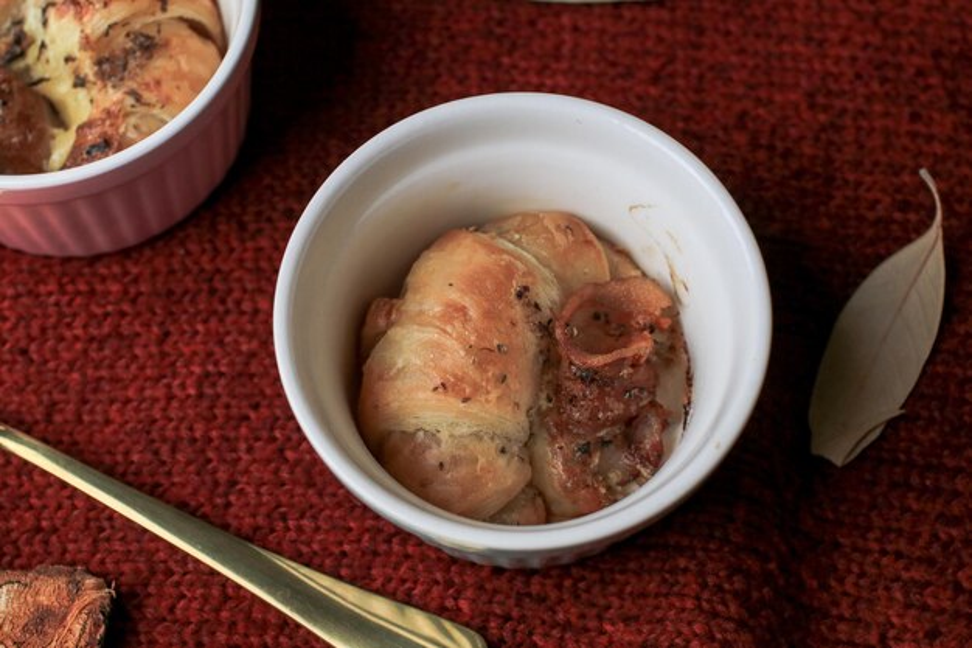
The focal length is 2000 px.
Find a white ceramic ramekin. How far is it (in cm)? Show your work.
Location: (488, 187)
Endpoints: (278, 285), (767, 289)
Size in pixels = sqrt((767 - 278)^2 + (289 - 285)^2) = 489 px
Real size: about 9.2 cm
Distance = focal length * real size / size in pixels = 2000 * 9.2 / 489 = 37.6 cm
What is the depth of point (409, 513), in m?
0.35
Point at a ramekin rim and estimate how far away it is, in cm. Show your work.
Location: (483, 530)
Endpoints: (274, 325), (758, 390)
Size in pixels = sqrt((758 - 274)^2 + (390 - 325)^2) = 488 px
Real size: about 8.5 cm
Distance = focal length * real size / size in pixels = 2000 * 8.5 / 488 = 34.8 cm
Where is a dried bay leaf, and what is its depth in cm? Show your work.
Location: (881, 347)
Endpoints: (828, 456), (937, 188)
Size in pixels = sqrt((937 - 828)^2 + (456 - 188)^2) = 289 px
Real size: about 5.9 cm
Distance = focal length * real size / size in pixels = 2000 * 5.9 / 289 = 40.8 cm
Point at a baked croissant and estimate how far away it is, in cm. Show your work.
Location: (520, 372)
Endpoints: (362, 434), (673, 313)
Size in pixels = sqrt((673 - 362)^2 + (434 - 313)^2) = 334 px
Real size: about 6.2 cm
Distance = focal length * real size / size in pixels = 2000 * 6.2 / 334 = 37.1 cm
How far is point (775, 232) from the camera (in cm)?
42.2
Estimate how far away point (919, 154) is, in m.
0.43
